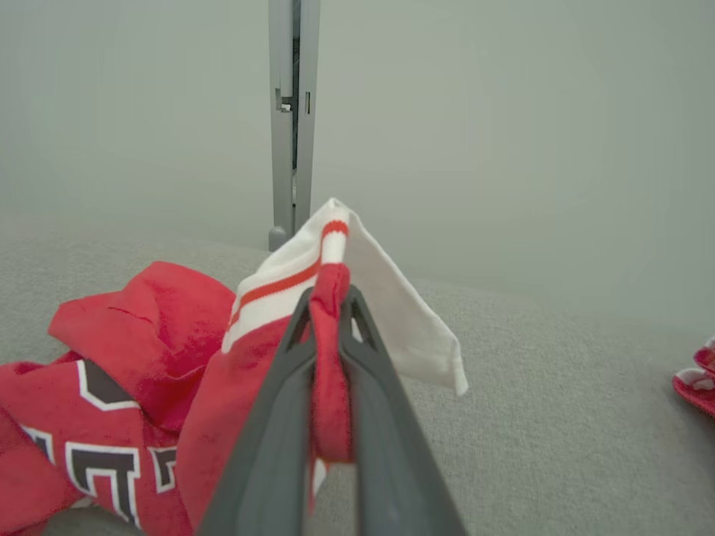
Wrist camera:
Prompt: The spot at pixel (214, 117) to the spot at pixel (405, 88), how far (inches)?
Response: 13.6

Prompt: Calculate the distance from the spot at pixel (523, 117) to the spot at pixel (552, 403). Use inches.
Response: 18.5

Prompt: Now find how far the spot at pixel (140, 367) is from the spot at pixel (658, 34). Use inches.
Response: 28.2

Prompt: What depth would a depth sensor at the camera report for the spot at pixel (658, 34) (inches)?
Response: 20.3

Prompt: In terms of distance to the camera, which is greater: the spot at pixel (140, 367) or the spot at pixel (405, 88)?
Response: spot at pixel (405, 88)

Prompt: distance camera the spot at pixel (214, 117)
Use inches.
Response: 25.8

